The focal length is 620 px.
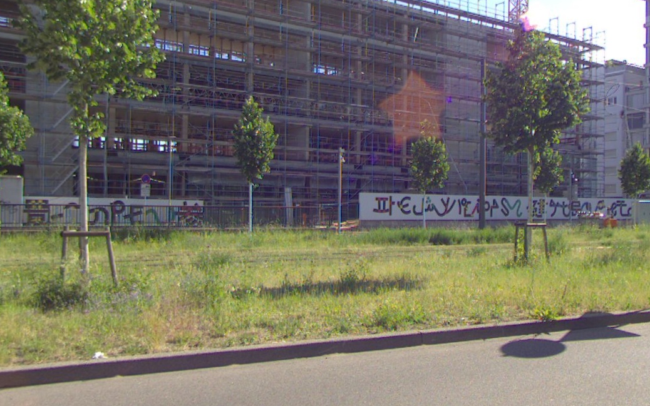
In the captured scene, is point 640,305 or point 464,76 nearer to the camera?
point 640,305

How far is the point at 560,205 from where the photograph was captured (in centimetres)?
5957

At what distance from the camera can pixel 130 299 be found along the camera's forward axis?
7588mm

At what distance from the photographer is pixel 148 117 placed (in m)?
43.2

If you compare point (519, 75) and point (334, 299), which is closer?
point (334, 299)

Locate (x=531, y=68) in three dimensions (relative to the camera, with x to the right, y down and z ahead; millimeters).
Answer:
(4655, -2910, 13843)

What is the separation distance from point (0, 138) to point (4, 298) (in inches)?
618

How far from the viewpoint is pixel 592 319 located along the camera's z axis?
7.50m

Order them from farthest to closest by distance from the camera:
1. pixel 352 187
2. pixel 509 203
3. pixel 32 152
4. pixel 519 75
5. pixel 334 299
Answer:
1. pixel 509 203
2. pixel 352 187
3. pixel 32 152
4. pixel 519 75
5. pixel 334 299

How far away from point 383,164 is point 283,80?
490 inches

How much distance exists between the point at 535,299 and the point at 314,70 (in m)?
44.5

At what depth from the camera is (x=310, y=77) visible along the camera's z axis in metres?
53.3

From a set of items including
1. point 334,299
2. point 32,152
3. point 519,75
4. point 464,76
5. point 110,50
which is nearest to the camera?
point 334,299

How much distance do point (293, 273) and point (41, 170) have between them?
34254 millimetres

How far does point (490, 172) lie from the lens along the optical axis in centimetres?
6453

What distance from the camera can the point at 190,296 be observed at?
8159mm

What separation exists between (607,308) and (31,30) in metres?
8.19

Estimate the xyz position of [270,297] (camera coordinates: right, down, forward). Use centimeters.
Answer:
(-74, 124, 845)

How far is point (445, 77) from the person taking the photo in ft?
202

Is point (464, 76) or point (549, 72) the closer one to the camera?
point (549, 72)

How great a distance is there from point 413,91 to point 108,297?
178ft

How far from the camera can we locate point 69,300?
8.32 meters

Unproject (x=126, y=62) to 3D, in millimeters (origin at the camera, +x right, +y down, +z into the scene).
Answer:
(-2833, -1926, 8805)
